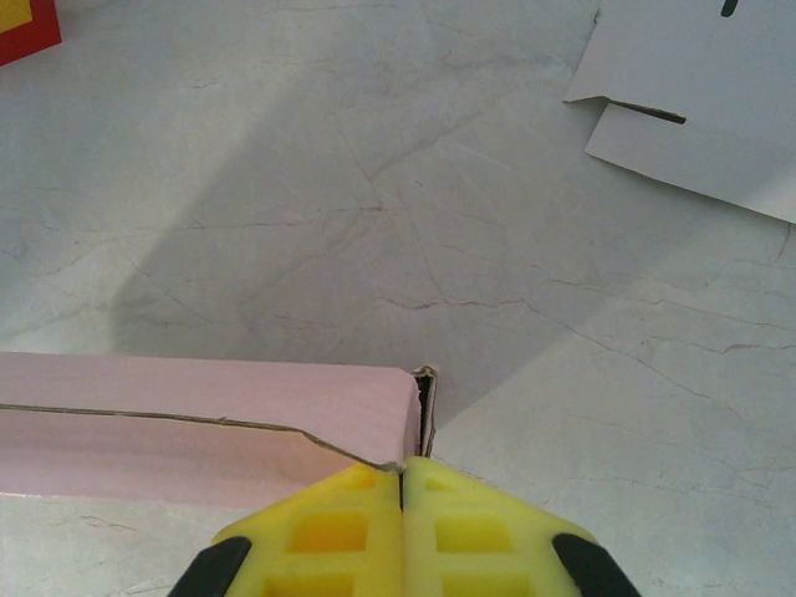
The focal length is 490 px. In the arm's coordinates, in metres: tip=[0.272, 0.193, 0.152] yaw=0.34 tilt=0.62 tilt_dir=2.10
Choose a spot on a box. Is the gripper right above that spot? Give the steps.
Box: pixel (200, 429)
Going straight down, the gripper lands at: (439, 417)
Offset right in the image ≈ -0.042 m
Offset up in the image ≈ 0.010 m (measured parallel to the ground, though from here the point appears below the landing spot)
Image right, in the arm's axes = (cos(yaw), sin(yaw)) = (cos(0.34), sin(0.34)) = (0.943, 0.333)
Image up, in the arm's axes = (-sin(yaw), cos(yaw)) = (-0.333, 0.943)
Move = offset right × image right + offset up × image up = -0.042 × (0.943, 0.333) + 0.010 × (-0.333, 0.943) = (-0.043, -0.005) m
New position = tip + move = (0.272, 0.193) + (-0.043, -0.005) = (0.229, 0.188) m
Length of the move = √((-0.043)² + (-0.005)²) = 0.043 m
Lined up (within 0.02 m)? 0.043 ≥ 0.02, so no
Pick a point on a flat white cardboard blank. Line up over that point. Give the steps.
Flat white cardboard blank: pixel (697, 112)
Going straight down, the gripper lands at: (439, 417)
Offset right in the image ≈ 0.113 m
Offset up in the image ≈ 0.129 m
Image right, in the arm's axes = (cos(yaw), sin(yaw)) = (cos(0.34), sin(0.34)) = (0.943, 0.333)
Image up, in the arm's axes = (-sin(yaw), cos(yaw)) = (-0.333, 0.943)
Move = offset right × image right + offset up × image up = 0.113 × (0.943, 0.333) + 0.129 × (-0.333, 0.943) = (0.064, 0.159) m
New position = tip + move = (0.272, 0.193) + (0.064, 0.159) = (0.336, 0.352) m
Length of the move = √(0.064² + 0.159²) = 0.171 m
Lined up already (within 0.02 m)? 0.171 ≥ 0.02, so no
